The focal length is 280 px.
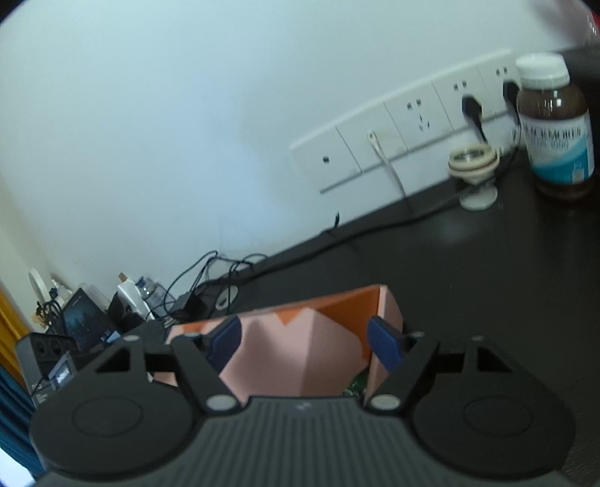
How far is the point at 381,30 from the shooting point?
29.1 centimetres

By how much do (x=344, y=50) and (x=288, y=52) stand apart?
84 millimetres

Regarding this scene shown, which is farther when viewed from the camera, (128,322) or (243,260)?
(128,322)

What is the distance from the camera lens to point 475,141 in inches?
13.98

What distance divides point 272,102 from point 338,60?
12.6cm

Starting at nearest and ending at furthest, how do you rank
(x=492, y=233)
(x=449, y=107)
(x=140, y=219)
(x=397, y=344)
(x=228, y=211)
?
1. (x=397, y=344)
2. (x=492, y=233)
3. (x=449, y=107)
4. (x=228, y=211)
5. (x=140, y=219)

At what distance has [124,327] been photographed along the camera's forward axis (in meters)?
0.664

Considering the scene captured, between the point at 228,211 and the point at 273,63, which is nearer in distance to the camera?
the point at 273,63

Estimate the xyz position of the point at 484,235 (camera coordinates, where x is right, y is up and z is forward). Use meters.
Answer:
(0.212, 0.023, 0.273)

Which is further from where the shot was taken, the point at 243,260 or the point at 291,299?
the point at 243,260

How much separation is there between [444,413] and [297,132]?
1.439 ft

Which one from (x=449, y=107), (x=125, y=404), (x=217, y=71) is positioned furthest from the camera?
(x=217, y=71)

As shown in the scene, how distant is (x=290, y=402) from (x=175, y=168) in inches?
21.46

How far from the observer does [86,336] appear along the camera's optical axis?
564mm

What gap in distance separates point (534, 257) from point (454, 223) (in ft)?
0.411

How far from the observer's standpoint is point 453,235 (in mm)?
306

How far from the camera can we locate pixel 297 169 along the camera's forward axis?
458 mm

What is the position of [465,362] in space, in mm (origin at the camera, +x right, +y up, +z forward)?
(50, -33, 70)

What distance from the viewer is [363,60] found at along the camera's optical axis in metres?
0.329

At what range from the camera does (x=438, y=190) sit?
0.391 m

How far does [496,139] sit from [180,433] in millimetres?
504

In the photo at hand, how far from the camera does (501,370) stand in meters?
0.068

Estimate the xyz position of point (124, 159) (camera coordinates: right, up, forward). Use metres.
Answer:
(-0.396, 0.213, 0.498)
